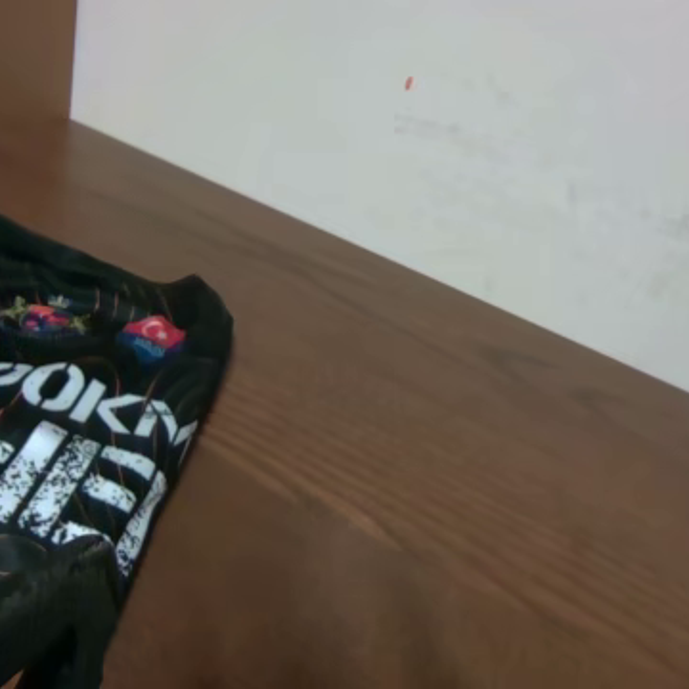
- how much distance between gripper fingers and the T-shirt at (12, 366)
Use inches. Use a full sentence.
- The gap from the gripper tips to the T-shirt at (12, 366) is around 10.9 inches.
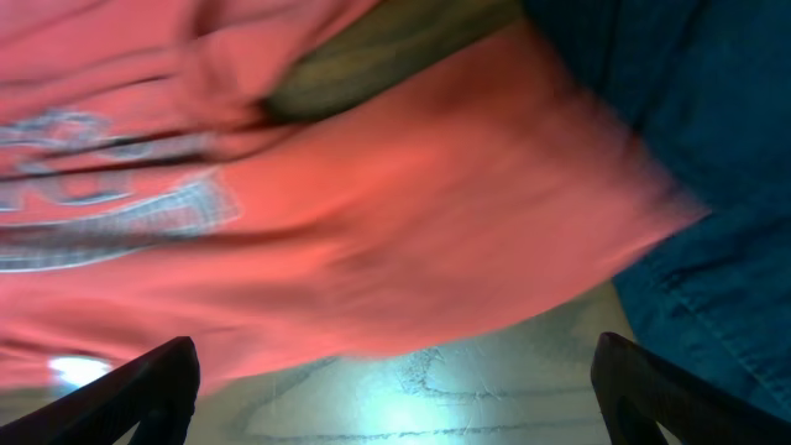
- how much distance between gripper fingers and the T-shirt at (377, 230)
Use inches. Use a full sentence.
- The gap from the gripper tips to the T-shirt at (377, 230) is around 7.2 inches.
